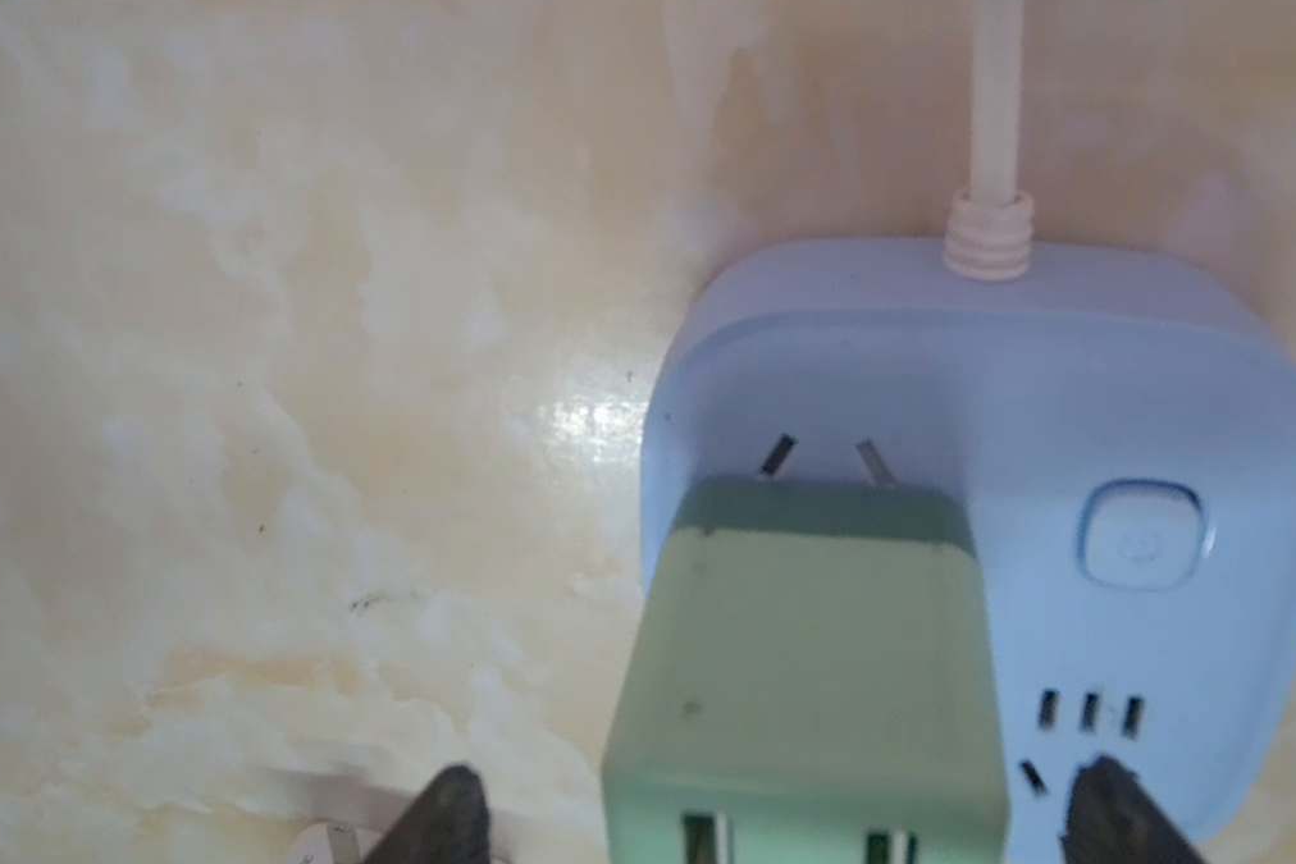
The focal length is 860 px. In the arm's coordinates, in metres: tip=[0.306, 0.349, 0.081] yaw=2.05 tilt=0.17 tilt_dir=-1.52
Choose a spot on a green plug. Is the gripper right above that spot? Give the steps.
Green plug: at (799, 723)
Going straight down, the gripper lands at: (761, 818)
Offset right in the image ≈ 0.005 m
Offset up in the image ≈ 0.016 m
Image right, in the arm's axes = (cos(yaw), sin(yaw)) = (cos(2.05), sin(2.05)) = (-0.461, 0.887)
Image up, in the arm's axes = (-sin(yaw), cos(yaw)) = (-0.887, -0.461)
Move = offset right * image right + offset up * image up = 0.005 * (-0.461, 0.887) + 0.016 * (-0.887, -0.461) = (-0.016, -0.003) m
Target = tip + move = (0.306, 0.349) + (-0.016, -0.003) = (0.290, 0.346) m
Length of the move = sqrt((-0.016)^2 + (-0.003)^2) = 0.016 m
Lined up (within 0.02 m)? 0.016 < 0.02, so yes
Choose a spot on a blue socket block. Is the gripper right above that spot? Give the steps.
Blue socket block: at (1173, 407)
Going straight down, the gripper lands at: (761, 818)
Offset right in the image ≈ 0.048 m
Offset up in the image ≈ 0.031 m
Image right, in the arm's axes = (cos(yaw), sin(yaw)) = (cos(2.05), sin(2.05)) = (-0.461, 0.887)
Image up, in the arm's axes = (-sin(yaw), cos(yaw)) = (-0.887, -0.461)
Move = offset right * image right + offset up * image up = 0.048 * (-0.461, 0.887) + 0.031 * (-0.887, -0.461) = (-0.050, 0.028) m
Target = tip + move = (0.306, 0.349) + (-0.050, 0.028) = (0.256, 0.377) m
Length of the move = sqrt((-0.050)^2 + 0.028^2) = 0.057 m
Lined up (within 0.02 m)? 0.057 >= 0.02, so no
